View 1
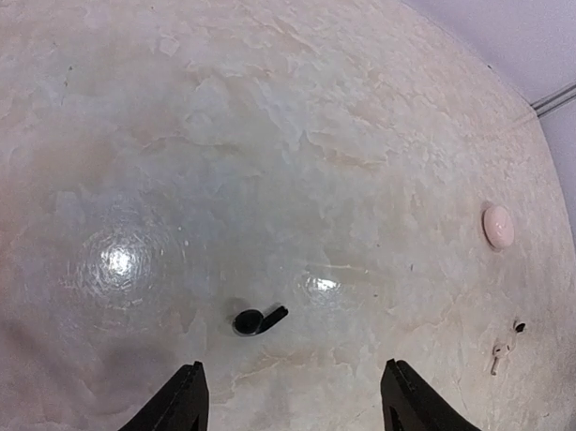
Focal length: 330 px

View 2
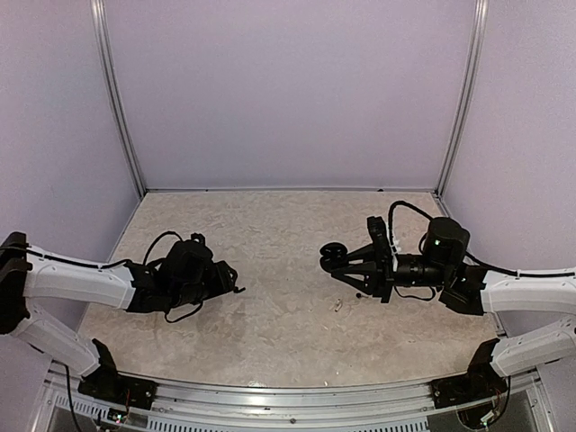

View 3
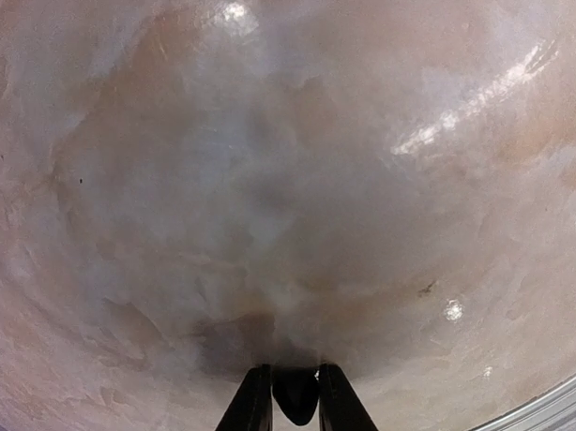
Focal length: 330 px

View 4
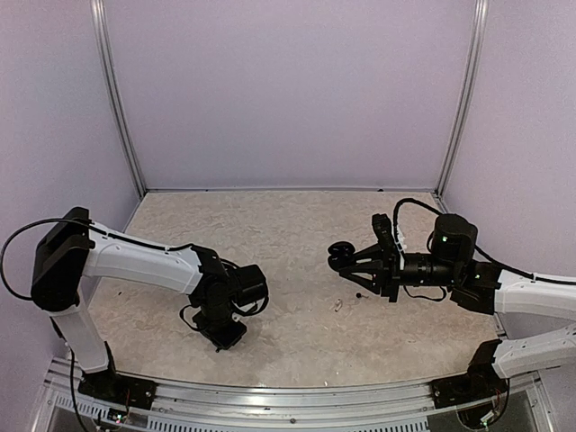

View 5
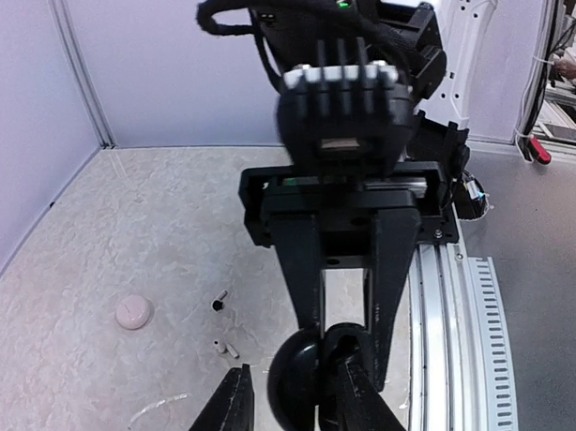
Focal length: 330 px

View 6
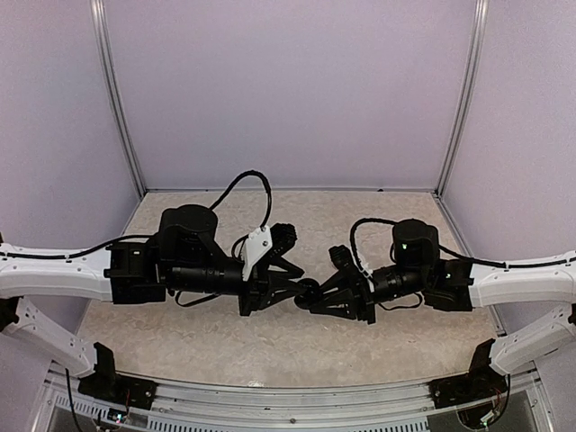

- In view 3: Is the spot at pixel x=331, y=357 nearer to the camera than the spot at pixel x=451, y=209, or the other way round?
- The spot at pixel x=451, y=209.
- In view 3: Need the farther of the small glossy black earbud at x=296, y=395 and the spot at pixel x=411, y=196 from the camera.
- The small glossy black earbud at x=296, y=395.
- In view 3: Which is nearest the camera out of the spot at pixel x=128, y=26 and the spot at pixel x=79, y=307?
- The spot at pixel x=128, y=26.
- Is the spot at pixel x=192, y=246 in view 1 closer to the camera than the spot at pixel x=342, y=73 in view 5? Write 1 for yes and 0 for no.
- 0
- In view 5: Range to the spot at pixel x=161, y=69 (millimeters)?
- About 651 mm.
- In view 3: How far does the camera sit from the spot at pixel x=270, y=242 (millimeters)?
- About 70 mm.
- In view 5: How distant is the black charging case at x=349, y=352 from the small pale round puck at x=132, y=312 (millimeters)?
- About 362 mm.
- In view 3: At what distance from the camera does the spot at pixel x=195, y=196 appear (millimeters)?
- About 66 mm.
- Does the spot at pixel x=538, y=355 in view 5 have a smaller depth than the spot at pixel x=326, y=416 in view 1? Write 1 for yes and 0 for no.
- 0
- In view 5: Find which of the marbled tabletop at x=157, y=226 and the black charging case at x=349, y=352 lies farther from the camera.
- The marbled tabletop.
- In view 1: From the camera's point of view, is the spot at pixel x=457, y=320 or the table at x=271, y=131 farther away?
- The spot at pixel x=457, y=320.
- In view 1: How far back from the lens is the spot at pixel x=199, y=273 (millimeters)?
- About 170 mm.
